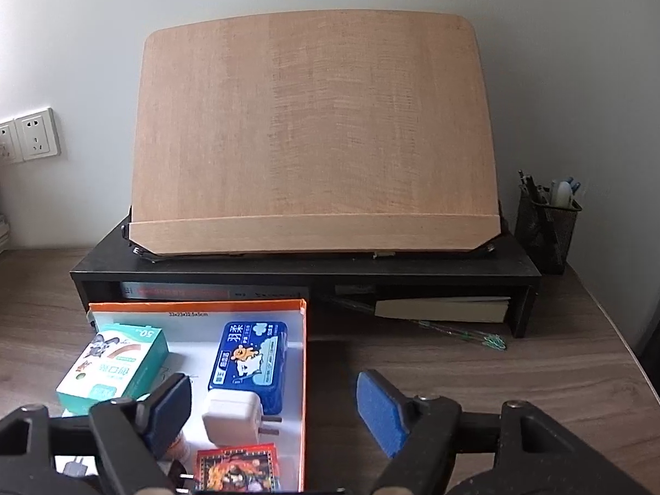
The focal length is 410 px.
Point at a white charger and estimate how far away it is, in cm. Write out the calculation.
Pixel: (232, 413)
Edge pixels: (202, 418), (262, 415)
Apparent size = sqrt((262 - 202)^2 + (418 - 415)^2) = 60 px
Real size: about 4.4 cm
Distance = focal length * real size / apparent size = 410 * 4.4 / 60 = 30.1 cm
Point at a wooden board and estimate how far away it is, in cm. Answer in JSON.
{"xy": [303, 130], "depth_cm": 39.6}
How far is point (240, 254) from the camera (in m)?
0.40
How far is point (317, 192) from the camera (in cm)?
39.6
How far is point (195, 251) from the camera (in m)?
0.40
